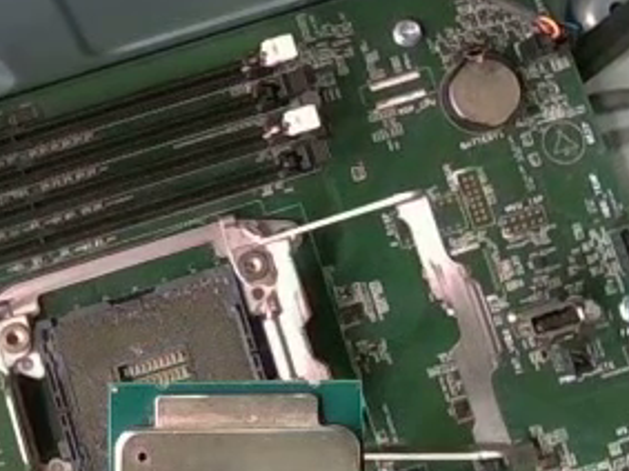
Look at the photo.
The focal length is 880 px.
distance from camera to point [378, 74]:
10.3 inches
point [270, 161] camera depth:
10.0 inches
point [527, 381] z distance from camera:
10.4 inches
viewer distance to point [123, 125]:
9.9 inches
